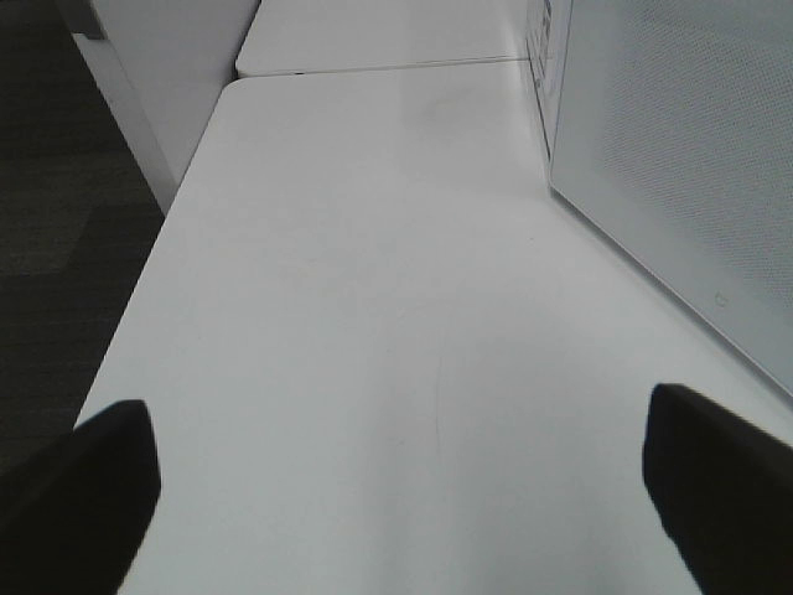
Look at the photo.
Query: How much farther forward along the gripper's axis is the microwave at (664, 96) than the fingertips?
a. 283 millimeters
b. 175 millimeters
Result: a
Query: what in-plane offset gets the end effector aligned with the microwave at (664, 96) in the wrist cam view
a. 168 millimeters right and 39 millimeters down
b. 168 millimeters left and 39 millimeters up
c. 168 millimeters right and 39 millimeters up
d. 168 millimeters left and 39 millimeters down
Result: c
